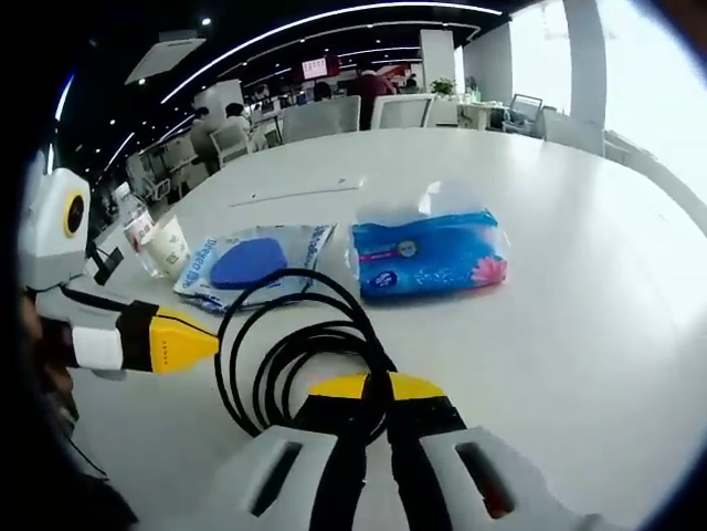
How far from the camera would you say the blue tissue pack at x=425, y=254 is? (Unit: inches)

7.8 inches

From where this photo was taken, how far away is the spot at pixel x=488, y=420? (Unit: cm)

11.8 centimeters

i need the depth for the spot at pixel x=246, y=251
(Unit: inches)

10.5 inches

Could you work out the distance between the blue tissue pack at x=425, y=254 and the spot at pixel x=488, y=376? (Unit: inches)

4.4 inches

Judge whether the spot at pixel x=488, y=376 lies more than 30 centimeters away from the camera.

No

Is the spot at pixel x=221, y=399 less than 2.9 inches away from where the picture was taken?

No

